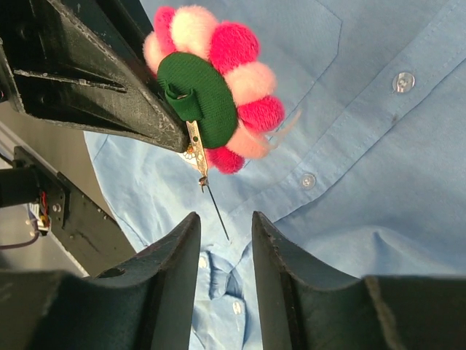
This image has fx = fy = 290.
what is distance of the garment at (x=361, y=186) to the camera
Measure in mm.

Somewhere near 193 mm.

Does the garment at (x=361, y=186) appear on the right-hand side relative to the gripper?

yes

